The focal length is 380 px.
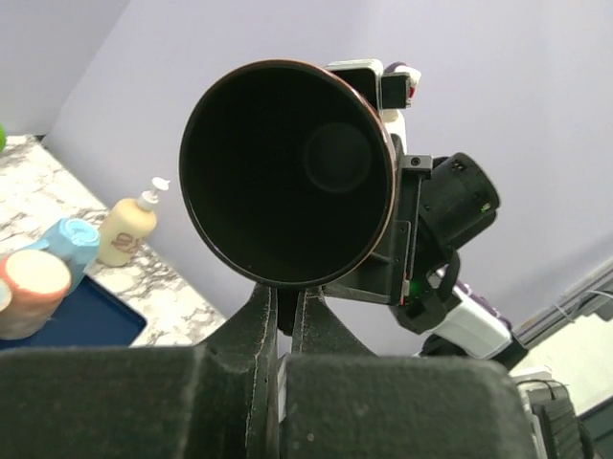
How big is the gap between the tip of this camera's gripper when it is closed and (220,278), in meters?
0.746

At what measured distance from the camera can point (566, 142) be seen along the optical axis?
668 mm

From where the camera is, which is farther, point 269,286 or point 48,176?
point 48,176

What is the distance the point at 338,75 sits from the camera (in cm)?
24.7

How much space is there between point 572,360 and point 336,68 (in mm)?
2044

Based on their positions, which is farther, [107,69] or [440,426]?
[107,69]

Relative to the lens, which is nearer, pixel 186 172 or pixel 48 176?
pixel 186 172

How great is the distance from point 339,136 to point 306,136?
1.3 cm

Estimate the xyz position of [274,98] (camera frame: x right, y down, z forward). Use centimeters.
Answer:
(-1.1, -4.4, 12.1)

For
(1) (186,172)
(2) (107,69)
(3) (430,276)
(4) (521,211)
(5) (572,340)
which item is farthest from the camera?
(5) (572,340)

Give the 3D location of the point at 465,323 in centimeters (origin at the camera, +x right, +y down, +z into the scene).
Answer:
(17.6, 10.1, 42.1)

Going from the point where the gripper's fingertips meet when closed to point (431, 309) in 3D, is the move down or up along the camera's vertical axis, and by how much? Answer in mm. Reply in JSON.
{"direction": "down", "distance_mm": 47}

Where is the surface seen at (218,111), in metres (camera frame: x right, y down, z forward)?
(-0.027, -0.037, 0.112)

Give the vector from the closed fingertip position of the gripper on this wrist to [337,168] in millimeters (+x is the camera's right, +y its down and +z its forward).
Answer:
(18, -46, 9)

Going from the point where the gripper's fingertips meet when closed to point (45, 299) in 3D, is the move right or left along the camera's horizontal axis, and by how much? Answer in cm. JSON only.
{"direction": "left", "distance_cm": 32.5}

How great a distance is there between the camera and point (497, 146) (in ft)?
2.265

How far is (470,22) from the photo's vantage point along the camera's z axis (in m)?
0.643

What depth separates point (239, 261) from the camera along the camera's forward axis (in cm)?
11.5

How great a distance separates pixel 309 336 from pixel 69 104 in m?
0.954

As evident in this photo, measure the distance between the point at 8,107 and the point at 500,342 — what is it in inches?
36.36

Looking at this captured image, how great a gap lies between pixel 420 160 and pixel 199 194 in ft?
0.521

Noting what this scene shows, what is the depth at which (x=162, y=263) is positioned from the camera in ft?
2.652

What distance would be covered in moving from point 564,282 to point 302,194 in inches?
30.72

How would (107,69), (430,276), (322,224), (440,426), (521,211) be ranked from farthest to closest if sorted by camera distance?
(107,69) > (521,211) > (430,276) > (322,224) > (440,426)

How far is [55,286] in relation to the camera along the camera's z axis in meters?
0.480

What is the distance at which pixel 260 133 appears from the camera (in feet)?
0.440

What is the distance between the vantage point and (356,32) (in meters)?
0.680
